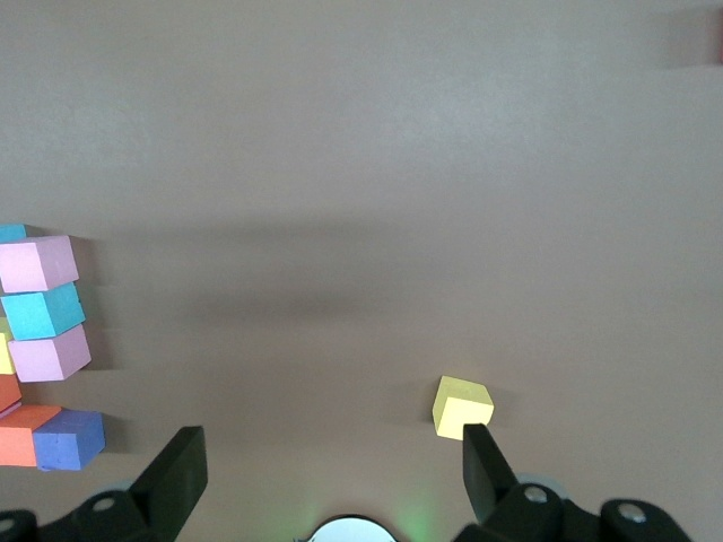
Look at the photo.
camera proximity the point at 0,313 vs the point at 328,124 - The point at 328,124
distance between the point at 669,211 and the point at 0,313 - 923 mm
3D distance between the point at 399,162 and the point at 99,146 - 387 mm
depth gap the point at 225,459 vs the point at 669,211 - 126 mm
